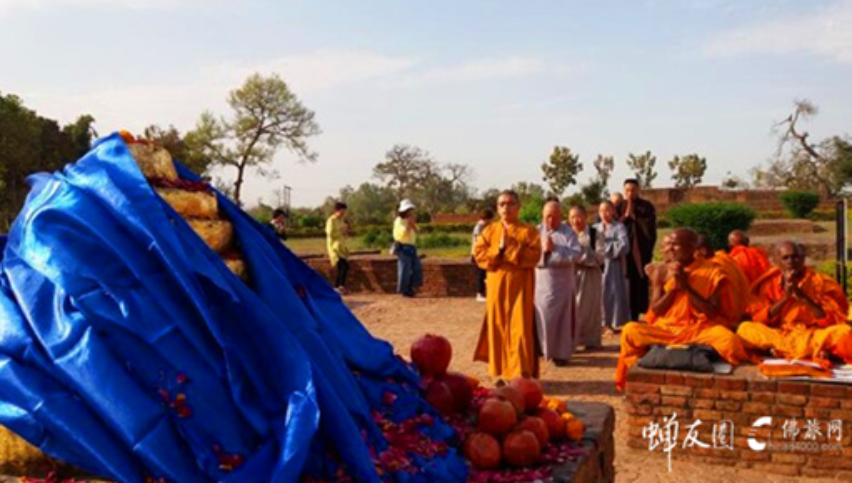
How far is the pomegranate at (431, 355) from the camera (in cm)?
305.7
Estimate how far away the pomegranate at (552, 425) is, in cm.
285.5
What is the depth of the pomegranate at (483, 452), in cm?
256.8
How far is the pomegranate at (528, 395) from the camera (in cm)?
294.5
